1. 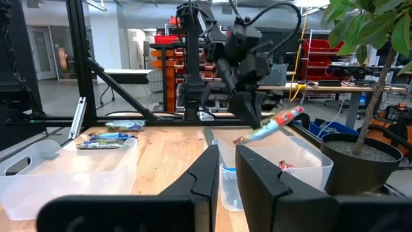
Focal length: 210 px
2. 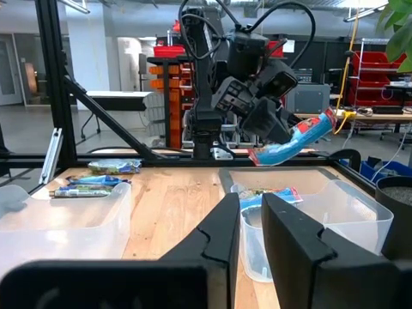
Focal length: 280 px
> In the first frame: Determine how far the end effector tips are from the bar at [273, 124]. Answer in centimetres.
27.9 cm
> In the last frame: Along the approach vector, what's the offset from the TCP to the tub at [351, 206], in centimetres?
28.7 cm
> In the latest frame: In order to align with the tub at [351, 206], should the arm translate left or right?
right
